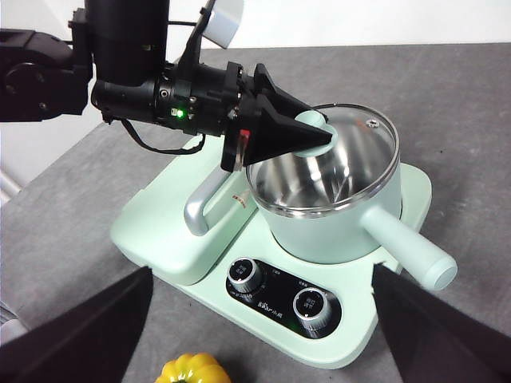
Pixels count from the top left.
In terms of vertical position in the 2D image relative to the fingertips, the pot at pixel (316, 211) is further up.
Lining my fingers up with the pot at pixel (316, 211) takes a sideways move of 2 in right.
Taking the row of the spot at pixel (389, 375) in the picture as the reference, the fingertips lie above it.
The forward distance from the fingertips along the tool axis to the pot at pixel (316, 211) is 7 in.
